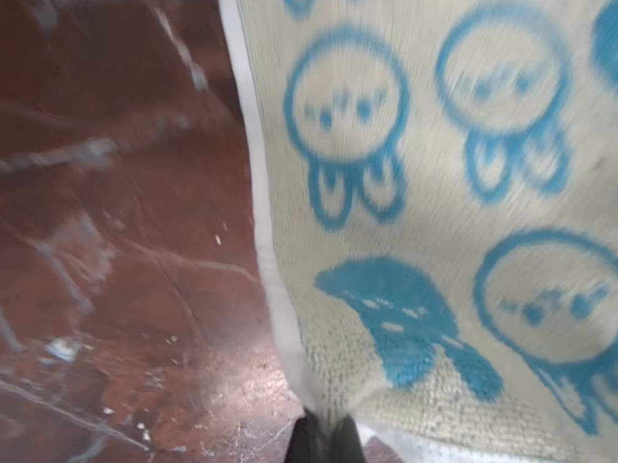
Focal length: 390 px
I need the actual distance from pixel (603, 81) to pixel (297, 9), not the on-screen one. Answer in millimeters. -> 122
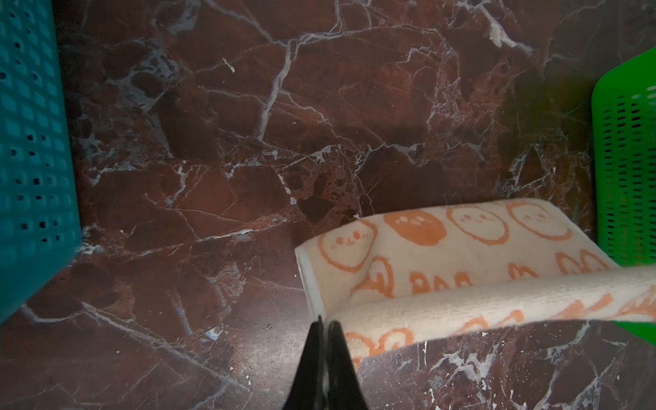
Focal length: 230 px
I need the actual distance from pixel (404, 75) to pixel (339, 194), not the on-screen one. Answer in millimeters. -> 126
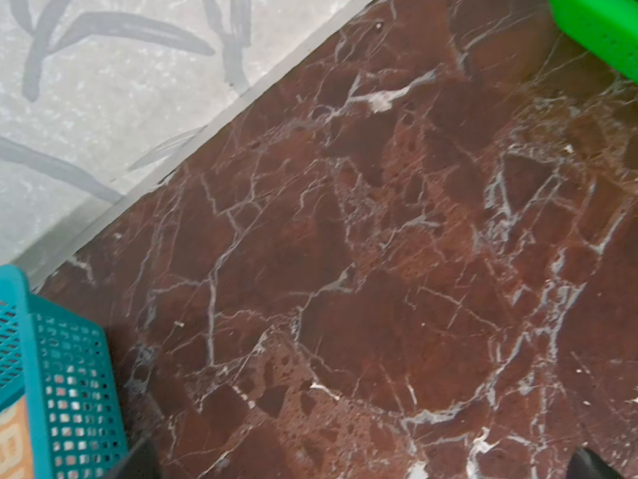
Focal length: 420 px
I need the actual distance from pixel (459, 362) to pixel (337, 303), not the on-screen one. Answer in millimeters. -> 109
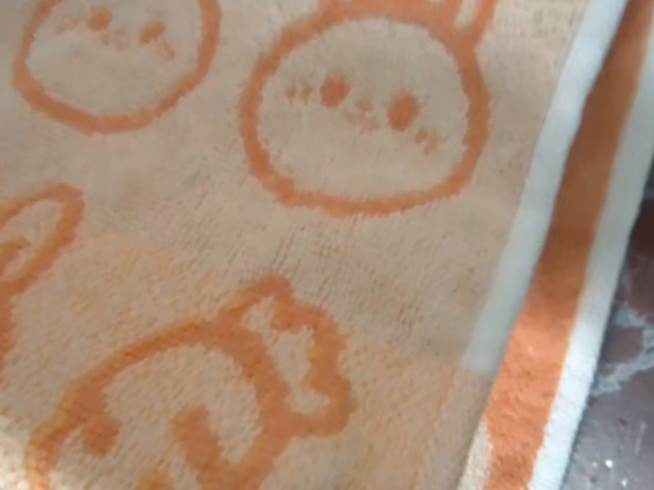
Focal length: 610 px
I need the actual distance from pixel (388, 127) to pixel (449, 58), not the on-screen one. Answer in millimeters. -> 16
